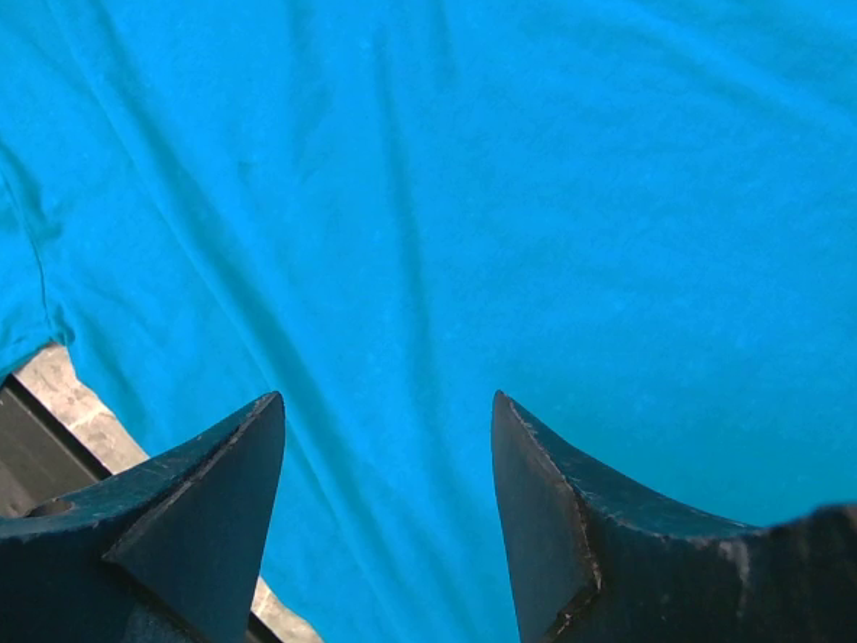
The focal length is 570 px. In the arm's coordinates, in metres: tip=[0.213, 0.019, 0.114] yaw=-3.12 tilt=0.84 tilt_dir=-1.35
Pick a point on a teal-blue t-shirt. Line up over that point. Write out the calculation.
Teal-blue t-shirt: at (385, 210)
Spot straight below the gripper: (448, 366)
Error right in the picture ≈ -0.029 m
Error up in the picture ≈ 0.069 m
Picture right, in the arm's axes = (cos(yaw), sin(yaw)) = (cos(-3.12), sin(-3.12)) = (-1.000, -0.022)
Picture up, in the arm's axes = (-sin(yaw), cos(yaw)) = (0.022, -1.000)
Move = error right * picture right + error up * picture up = -0.029 * (-1.000, -0.022) + 0.069 * (0.022, -1.000) = (0.031, -0.068) m
New position = tip + move = (0.213, 0.019) + (0.031, -0.068) = (0.244, -0.049) m
Distance to move = sqrt(0.031^2 + (-0.068)^2) = 0.075 m
Already lined up (within 0.02 m)? 0.075 >= 0.02, so no
